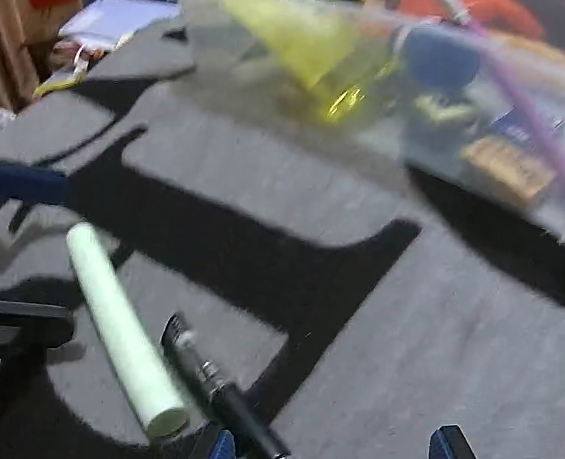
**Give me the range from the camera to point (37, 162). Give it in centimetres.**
26.4 cm

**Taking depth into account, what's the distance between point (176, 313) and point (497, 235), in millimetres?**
132 mm

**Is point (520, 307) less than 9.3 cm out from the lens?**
No

